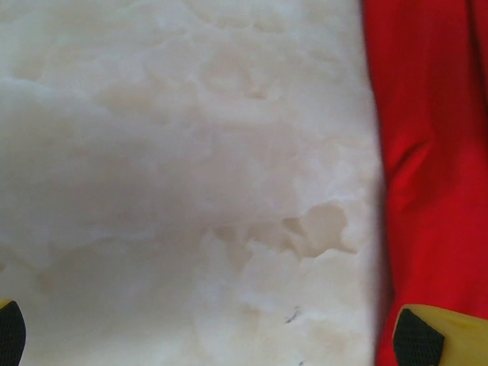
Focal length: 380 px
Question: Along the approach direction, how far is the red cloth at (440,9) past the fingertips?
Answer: approx. 21.2 cm

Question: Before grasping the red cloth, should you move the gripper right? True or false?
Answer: true

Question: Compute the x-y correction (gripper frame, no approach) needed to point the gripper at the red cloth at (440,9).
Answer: 15.9 cm right, 6.8 cm up

